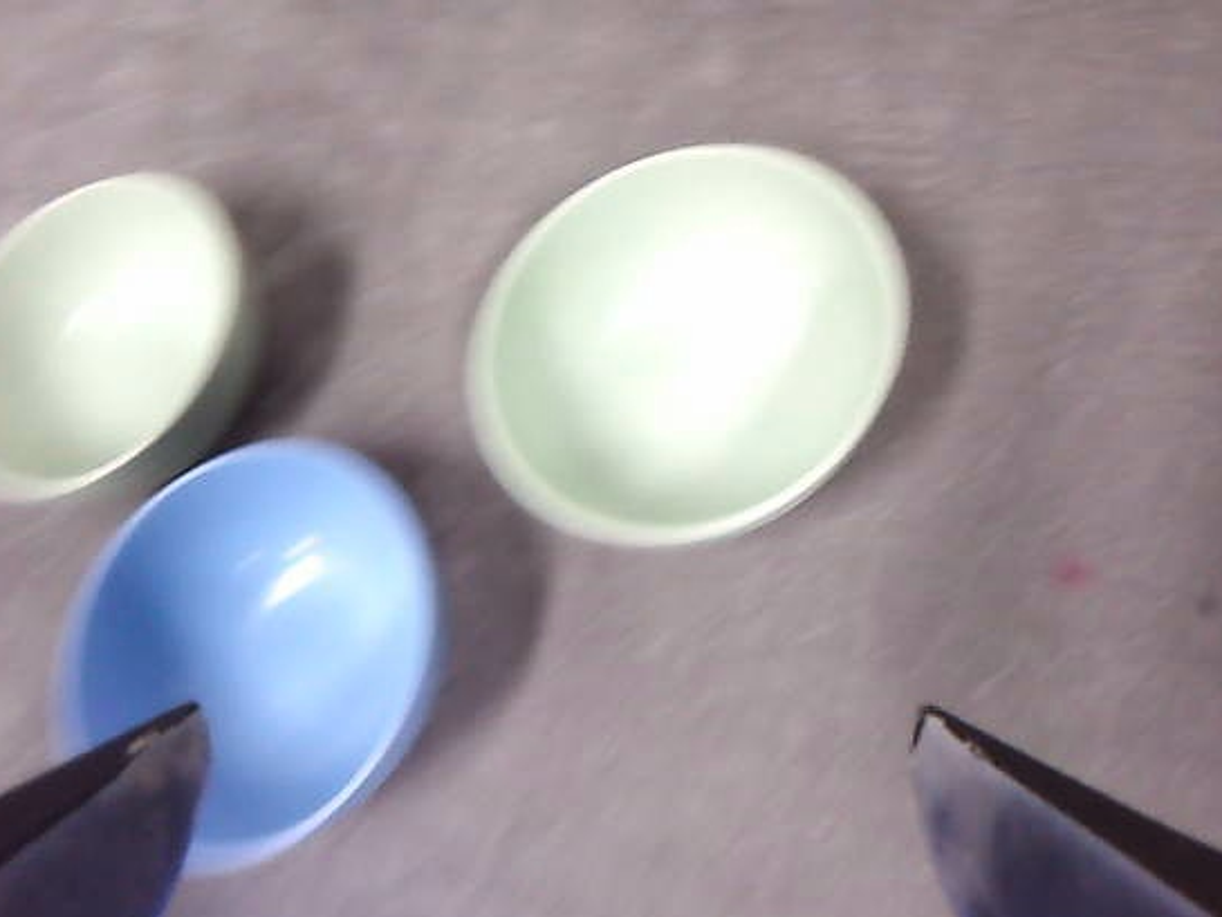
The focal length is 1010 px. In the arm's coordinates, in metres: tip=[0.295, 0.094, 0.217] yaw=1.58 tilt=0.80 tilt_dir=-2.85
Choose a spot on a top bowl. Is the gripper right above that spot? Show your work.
Top bowl: at (689, 337)
Spot straight below the gripper: (739, 858)
Offset right in the image ≈ -0.006 m
Offset up in the image ≈ 0.182 m
Image right, in the arm's axes = (cos(yaw), sin(yaw)) = (cos(1.58), sin(1.58)) = (-0.009, 1.000)
Image up, in the arm's axes = (-sin(yaw), cos(yaw)) = (-1.000, -0.009)
Move = offset right × image right + offset up × image up = -0.006 × (-0.009, 1.000) + 0.182 × (-1.000, -0.009) = (-0.182, -0.008) m
Target = tip + move = (0.295, 0.094) + (-0.182, -0.008) = (0.113, 0.086) m
Length of the move = √((-0.182)² + (-0.008)²) = 0.182 m
Lined up (within 0.02 m)? 0.182 ≥ 0.02, so no
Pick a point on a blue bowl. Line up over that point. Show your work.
Blue bowl: at (265, 595)
Spot straight below the gripper: (739, 858)
Offset right in the image ≈ -0.178 m
Offset up in the image ≈ 0.100 m
Image right, in the arm's axes = (cos(yaw), sin(yaw)) = (cos(1.58), sin(1.58)) = (-0.009, 1.000)
Image up, in the arm's axes = (-sin(yaw), cos(yaw)) = (-1.000, -0.009)
Move = offset right × image right + offset up × image up = -0.178 × (-0.009, 1.000) + 0.100 × (-1.000, -0.009) = (-0.098, -0.179) m
Target = tip + move = (0.295, 0.094) + (-0.098, -0.179) = (0.197, -0.085) m
Length of the move = √((-0.098)² + (-0.179)²) = 0.204 m
Lined up already (within 0.02 m)? 0.204 ≥ 0.02, so no
